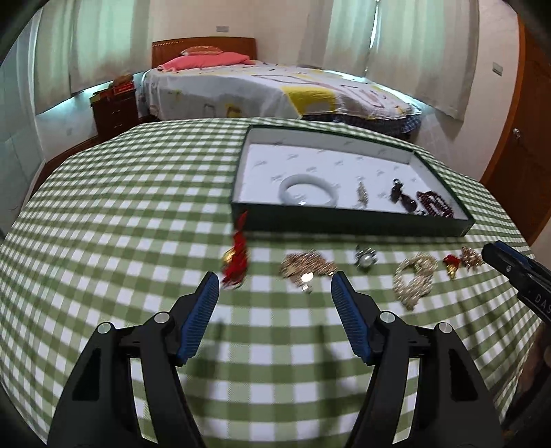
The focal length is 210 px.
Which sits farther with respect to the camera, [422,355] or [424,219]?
[424,219]

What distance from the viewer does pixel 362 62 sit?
4.364 feet

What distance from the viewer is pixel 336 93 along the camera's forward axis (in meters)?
0.601

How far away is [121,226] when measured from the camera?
7.42 inches

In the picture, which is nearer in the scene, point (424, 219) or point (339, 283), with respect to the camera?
point (339, 283)

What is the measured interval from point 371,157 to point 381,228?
21.3 centimetres

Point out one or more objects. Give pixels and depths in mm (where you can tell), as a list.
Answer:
- gold chain (304,266)
- checkered tablecloth (137,213): 205 mm

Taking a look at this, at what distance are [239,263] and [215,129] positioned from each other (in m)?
0.325

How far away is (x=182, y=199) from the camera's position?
0.752 feet

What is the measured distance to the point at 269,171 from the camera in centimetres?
28.1

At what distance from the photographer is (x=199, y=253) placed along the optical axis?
0.178m

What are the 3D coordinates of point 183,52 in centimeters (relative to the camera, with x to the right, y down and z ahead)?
(-95.8, -176.2, 152.0)

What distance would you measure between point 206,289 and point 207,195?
16.0cm

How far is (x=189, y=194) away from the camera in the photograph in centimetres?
23.6

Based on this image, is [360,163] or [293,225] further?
[360,163]

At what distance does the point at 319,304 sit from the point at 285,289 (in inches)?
1.17

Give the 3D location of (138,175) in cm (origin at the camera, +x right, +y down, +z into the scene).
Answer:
(-19.9, -6.8, 25.7)

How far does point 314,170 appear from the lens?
29.6 cm
